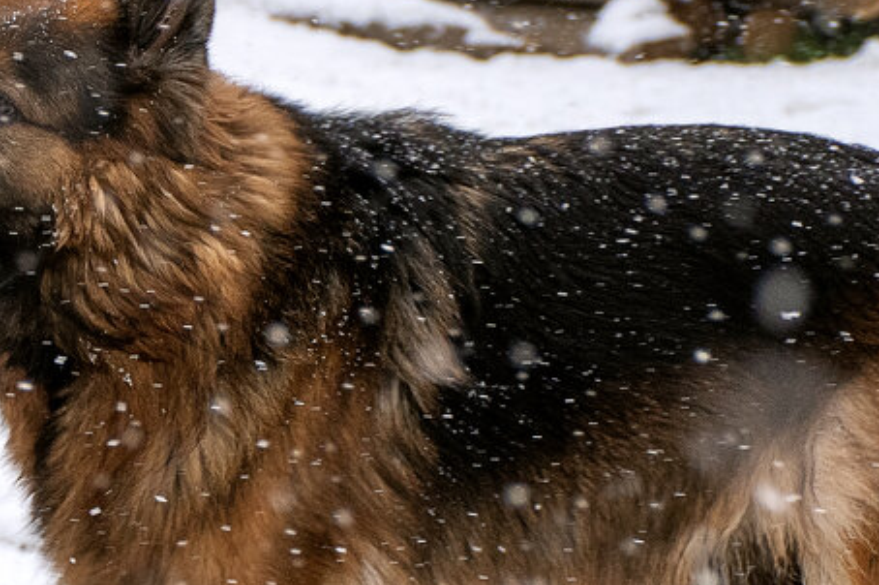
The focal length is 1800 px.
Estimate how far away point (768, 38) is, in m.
8.070
